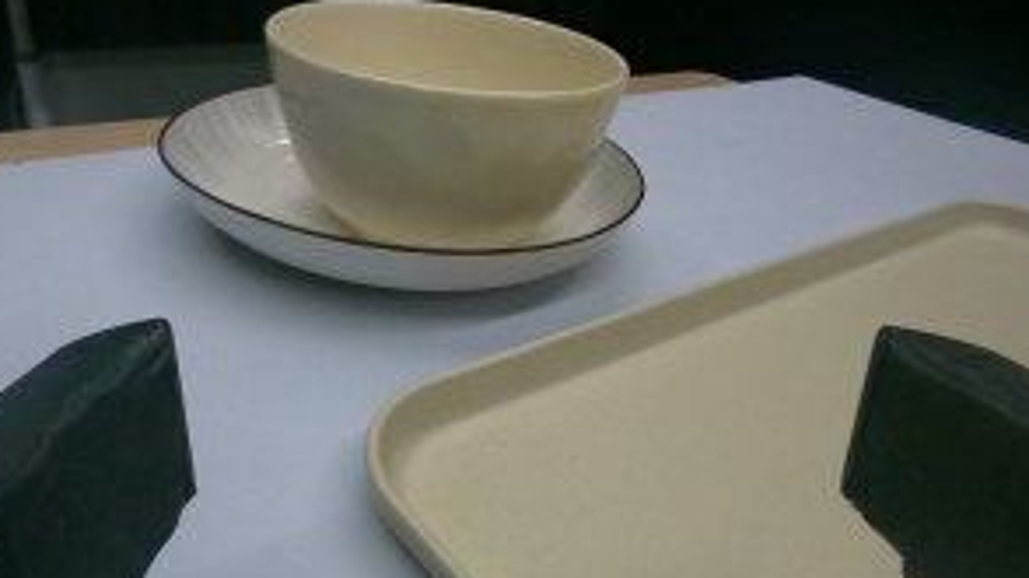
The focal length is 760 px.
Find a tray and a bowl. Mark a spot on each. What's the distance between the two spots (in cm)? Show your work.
Tray: pixel (607, 471), depth ≈ 19.4 cm
Bowl: pixel (446, 99), depth ≈ 20.9 cm
Difference across the image ≈ 10.9 cm
Depth difference = 20.9 - 19.4 = 1.5 cm
Distance = sqrt(difference across the image^2 + depth difference^2) = sqrt(10.9^2 + 1.5^2) = 11.0 cm
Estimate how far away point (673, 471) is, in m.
0.198
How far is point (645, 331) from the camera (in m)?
0.243
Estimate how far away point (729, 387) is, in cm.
23.3
